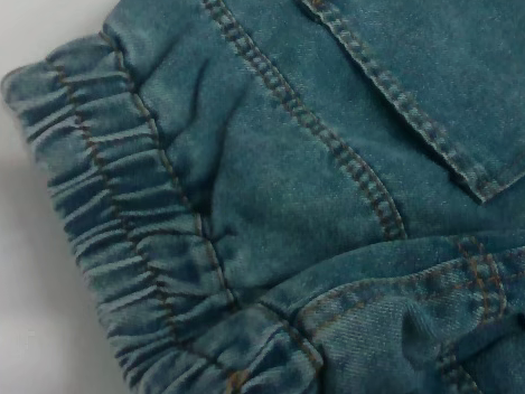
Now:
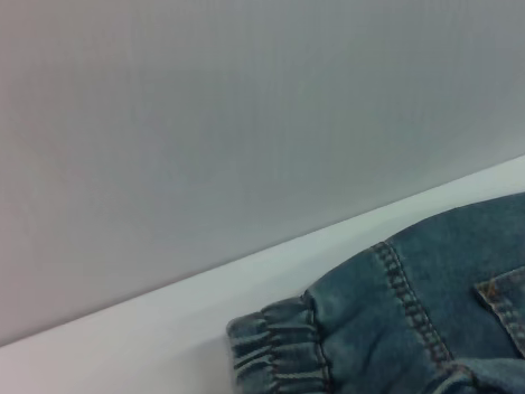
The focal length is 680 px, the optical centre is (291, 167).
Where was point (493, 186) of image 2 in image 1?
out of view
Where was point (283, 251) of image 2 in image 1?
out of view
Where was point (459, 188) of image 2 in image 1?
out of view
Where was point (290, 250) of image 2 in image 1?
out of view
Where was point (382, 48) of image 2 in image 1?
out of view
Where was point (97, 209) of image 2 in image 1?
out of view
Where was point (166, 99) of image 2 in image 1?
out of view
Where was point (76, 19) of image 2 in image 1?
out of view
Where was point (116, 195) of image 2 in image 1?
out of view
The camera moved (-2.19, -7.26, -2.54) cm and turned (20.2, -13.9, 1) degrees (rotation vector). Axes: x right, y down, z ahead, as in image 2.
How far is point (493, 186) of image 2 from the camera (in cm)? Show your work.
Same point in image 1: out of view, so can't triangulate
Estimated depth ≈ 43.6 cm
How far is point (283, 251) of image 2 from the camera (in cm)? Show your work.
Same point in image 1: out of view, so can't triangulate
Estimated depth ≈ 39.6 cm
